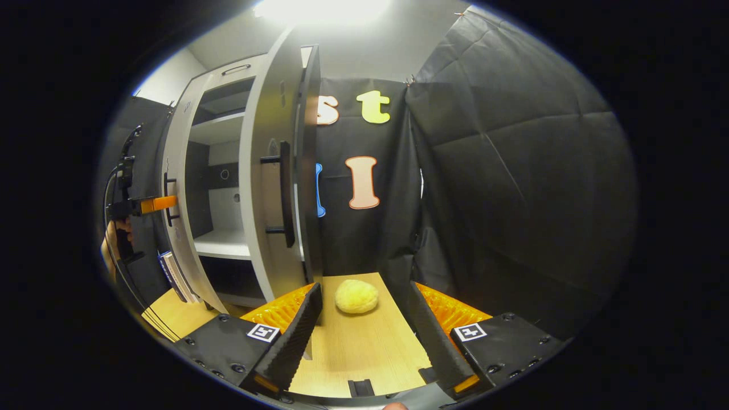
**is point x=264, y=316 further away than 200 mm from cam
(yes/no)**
no

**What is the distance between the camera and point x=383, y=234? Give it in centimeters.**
About 96.3 cm.

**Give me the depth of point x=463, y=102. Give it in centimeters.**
Roughly 41.1 cm from the viewpoint.

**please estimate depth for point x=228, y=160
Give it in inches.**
It's roughly 21.7 in from the lens.

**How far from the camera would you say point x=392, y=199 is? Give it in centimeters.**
It's roughly 94.6 cm from the lens.

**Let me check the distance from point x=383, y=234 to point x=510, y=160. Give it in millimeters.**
Approximately 751 mm.

